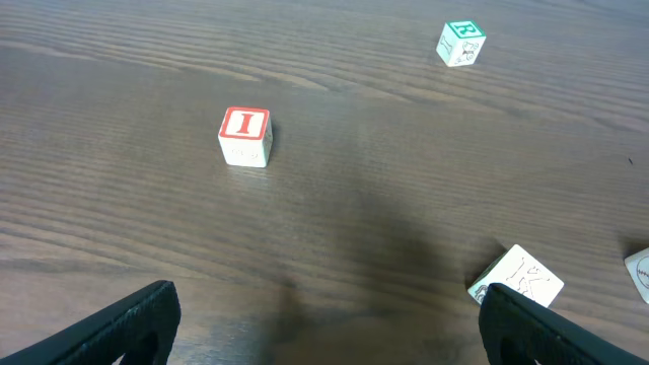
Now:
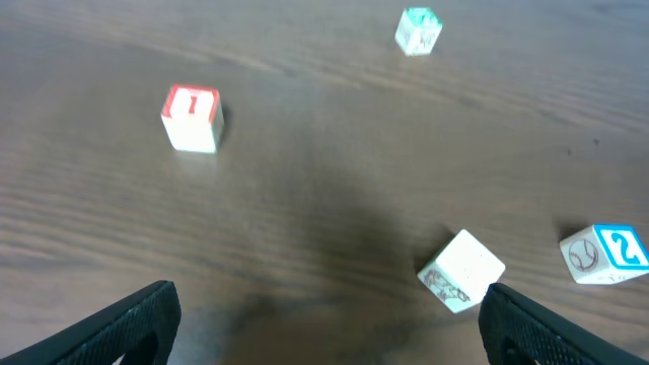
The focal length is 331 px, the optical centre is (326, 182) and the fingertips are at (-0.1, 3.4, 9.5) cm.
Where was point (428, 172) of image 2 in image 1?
[476, 185]
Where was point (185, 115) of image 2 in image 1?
[239, 134]
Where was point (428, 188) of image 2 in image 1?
[476, 200]
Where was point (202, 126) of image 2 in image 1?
[254, 143]
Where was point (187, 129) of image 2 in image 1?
[240, 146]
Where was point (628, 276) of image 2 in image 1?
out of view
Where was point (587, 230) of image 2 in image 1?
out of view
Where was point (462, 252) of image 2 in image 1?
[516, 268]
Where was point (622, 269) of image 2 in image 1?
out of view
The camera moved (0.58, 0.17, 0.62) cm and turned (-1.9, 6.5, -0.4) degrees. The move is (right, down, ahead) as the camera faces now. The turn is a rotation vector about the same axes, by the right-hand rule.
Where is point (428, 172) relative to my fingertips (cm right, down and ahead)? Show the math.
Same point in image 1: (476, 185)
Lens distortion: small
Corrected for the turn = (476, 185) rotated by (1.9, -6.5, 0.4) degrees = (433, 175)
Parallax in x = 433 - 428 = 5 px, too small to triangulate
Estimated depth: about 25.0 cm
Right of the camera = (x - centre x) * depth / focal length = (428 - 326) * 25.0 / 331 = 7.7 cm
Down from the camera = (y - centre y) * depth / focal length = (172 - 182) * 25.0 / 331 = -0.8 cm
Offset = (right, down, depth) - fingertips = (7.7, -0.8, 25.0) - (-0.1, 3.4, 9.5) = (7.8, -4.2, 15.5) cm
If I closed now, would that point be between the fingertips? no
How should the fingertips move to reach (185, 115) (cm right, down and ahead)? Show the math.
Same point in image 1: (239, 134)
Lens distortion: small, but the parallax is too slight for a reliable depth
Estimated depth: about 20.7 cm
Right of the camera = (x - centre x) * depth / focal length = (185 - 326) * 20.7 / 331 = -8.8 cm
Down from the camera = (y - centre y) * depth / focal length = (115 - 182) * 20.7 / 331 = -4.2 cm
Offset = (right, down, depth) - fingertips = (-8.8, -4.2, 20.7) - (-0.1, 3.4, 9.5) = (-8.7, -7.6, 11.2) cm
If I closed now, would that point be between the fingertips? no
